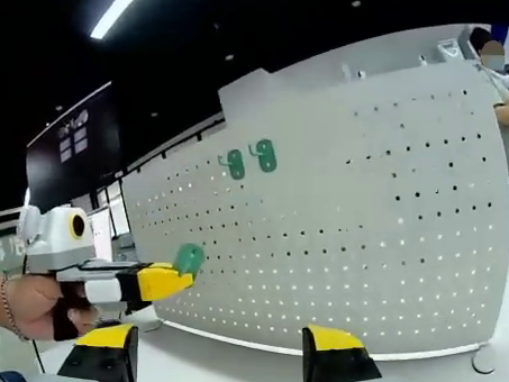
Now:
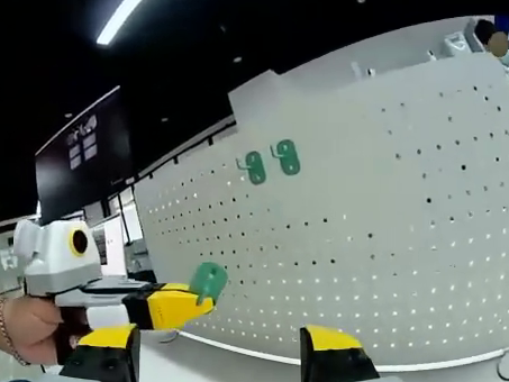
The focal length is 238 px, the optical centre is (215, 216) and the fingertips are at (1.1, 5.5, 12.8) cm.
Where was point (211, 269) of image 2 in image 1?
[192, 250]
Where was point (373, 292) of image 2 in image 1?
[344, 282]
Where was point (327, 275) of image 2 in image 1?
[301, 266]
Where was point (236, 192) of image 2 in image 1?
[218, 187]
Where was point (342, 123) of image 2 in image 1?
[317, 124]
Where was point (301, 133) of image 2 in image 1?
[281, 132]
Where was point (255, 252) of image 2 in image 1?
[234, 243]
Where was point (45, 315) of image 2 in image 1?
[46, 290]
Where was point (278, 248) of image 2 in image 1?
[255, 240]
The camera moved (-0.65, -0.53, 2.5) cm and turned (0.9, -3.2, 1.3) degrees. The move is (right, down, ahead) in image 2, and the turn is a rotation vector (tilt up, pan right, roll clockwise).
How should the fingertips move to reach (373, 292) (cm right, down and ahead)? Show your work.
Match in image 1: (344, 282)
Lens distortion: too large to triangulate
Depth ≈ 23.0 cm
Right of the camera ≈ 19.0 cm
Down from the camera ≈ 9.1 cm
From the fingertips = (right, down, depth) - fingertips = (19.0, 9.1, 23.0) - (1.1, 5.5, 12.8) = (17.9, 3.6, 10.2) cm
Is that point where the fingertips would close? no
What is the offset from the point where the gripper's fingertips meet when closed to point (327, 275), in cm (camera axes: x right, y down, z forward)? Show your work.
Match in image 1: (301, 266)
Lens distortion: too large to triangulate
Depth ≈ 27.1 cm
Right of the camera ≈ 14.1 cm
Down from the camera ≈ 7.5 cm
From the fingertips = (right, down, depth) - fingertips = (14.1, 7.5, 27.1) - (1.1, 5.5, 12.8) = (13.0, 2.0, 14.3) cm
Is that point where the fingertips would close? no
